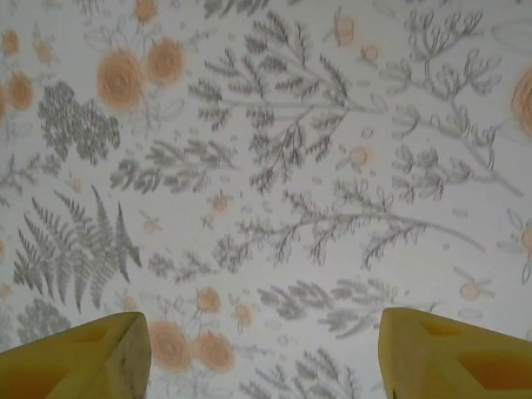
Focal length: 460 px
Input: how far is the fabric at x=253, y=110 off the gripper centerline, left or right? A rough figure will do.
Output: Best guess: 3 mm left.
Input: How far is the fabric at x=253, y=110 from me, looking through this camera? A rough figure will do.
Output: Estimated at 273 mm.
